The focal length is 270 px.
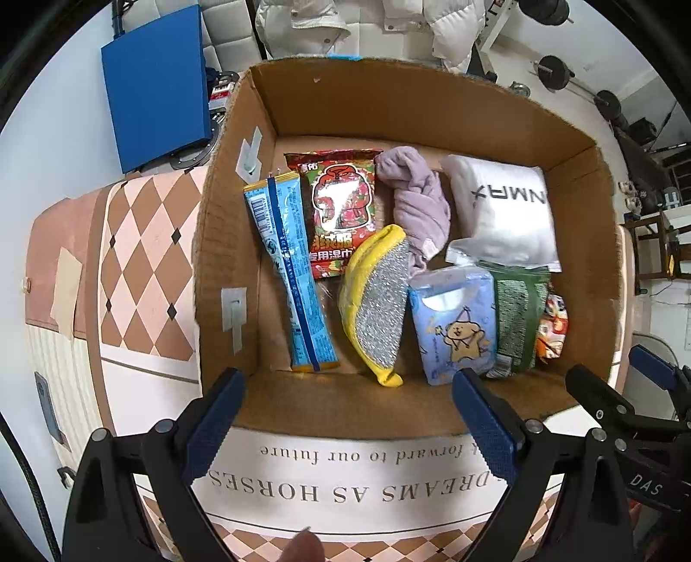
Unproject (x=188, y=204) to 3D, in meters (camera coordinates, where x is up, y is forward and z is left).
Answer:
(0.102, 0.247, 0.180)

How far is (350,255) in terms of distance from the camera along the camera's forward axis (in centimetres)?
21.3

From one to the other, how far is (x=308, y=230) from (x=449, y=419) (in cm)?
17.8

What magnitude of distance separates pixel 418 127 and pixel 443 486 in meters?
0.413

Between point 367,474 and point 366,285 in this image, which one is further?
point 367,474

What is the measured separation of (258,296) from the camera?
239 millimetres

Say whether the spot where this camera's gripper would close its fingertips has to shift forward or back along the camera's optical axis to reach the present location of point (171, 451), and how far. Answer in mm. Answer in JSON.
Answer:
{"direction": "back", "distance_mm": 72}

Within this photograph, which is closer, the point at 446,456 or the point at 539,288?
the point at 539,288

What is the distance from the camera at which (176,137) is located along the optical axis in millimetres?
484

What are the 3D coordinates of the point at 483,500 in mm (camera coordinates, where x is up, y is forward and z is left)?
(-300, 261, -198)

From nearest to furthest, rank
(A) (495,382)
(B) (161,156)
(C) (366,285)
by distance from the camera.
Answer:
(C) (366,285) < (A) (495,382) < (B) (161,156)

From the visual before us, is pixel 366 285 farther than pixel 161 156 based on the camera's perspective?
No

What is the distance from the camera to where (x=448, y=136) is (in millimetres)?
219

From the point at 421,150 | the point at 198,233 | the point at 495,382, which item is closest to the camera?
the point at 198,233

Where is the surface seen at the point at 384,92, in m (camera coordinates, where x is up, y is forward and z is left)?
(0.163, 0.168, -0.030)

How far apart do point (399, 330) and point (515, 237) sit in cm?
13.1

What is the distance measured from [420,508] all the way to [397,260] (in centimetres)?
32.0

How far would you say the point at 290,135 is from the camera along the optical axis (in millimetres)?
238

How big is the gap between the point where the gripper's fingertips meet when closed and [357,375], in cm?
11.8

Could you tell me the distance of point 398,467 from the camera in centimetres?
25.6

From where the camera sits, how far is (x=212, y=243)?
0.153m

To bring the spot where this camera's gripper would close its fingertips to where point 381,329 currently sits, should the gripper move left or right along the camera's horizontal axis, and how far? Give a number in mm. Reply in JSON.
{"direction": "right", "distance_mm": 26}

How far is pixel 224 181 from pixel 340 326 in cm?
15.9

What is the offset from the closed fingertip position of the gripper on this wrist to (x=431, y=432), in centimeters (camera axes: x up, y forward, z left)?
(-5.2, 1.4, -5.3)

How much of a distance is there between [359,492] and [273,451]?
115mm

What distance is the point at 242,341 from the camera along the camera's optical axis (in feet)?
0.673

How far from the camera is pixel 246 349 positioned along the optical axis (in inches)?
8.34
